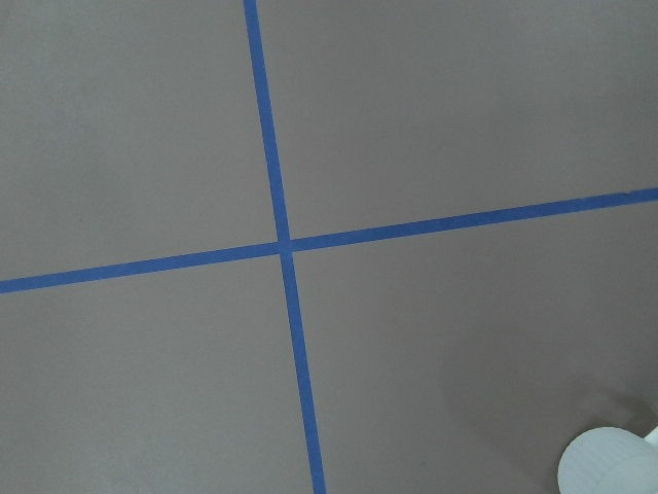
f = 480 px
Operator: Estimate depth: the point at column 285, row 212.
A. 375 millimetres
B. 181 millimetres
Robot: A.
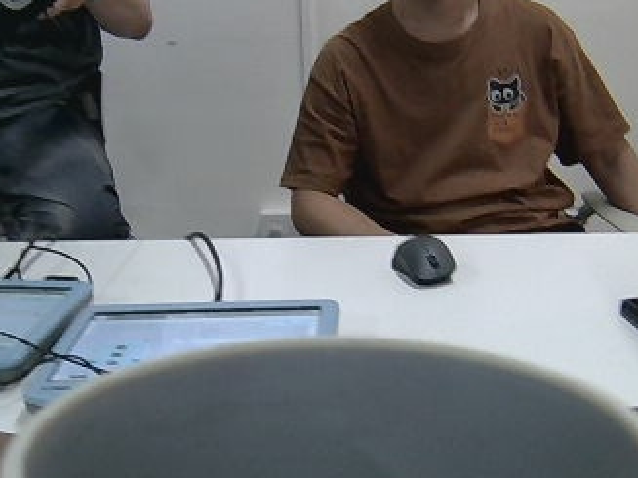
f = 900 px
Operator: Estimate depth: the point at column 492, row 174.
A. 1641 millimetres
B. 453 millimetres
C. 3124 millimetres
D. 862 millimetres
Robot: A.
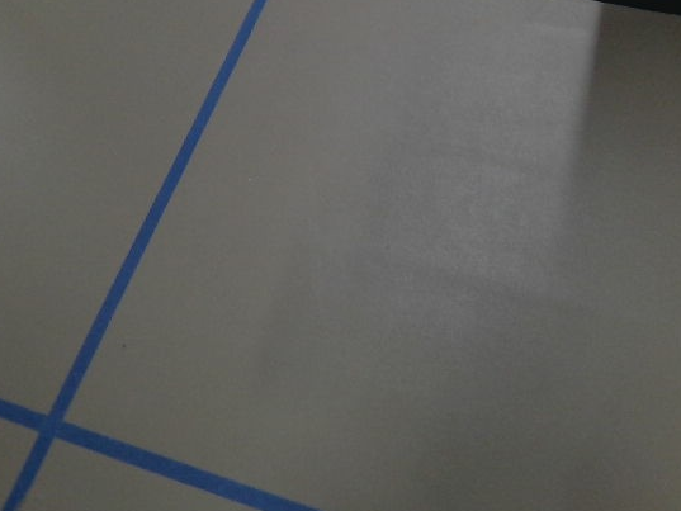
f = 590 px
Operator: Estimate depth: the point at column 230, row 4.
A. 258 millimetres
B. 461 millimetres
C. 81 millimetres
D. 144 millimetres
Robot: B.
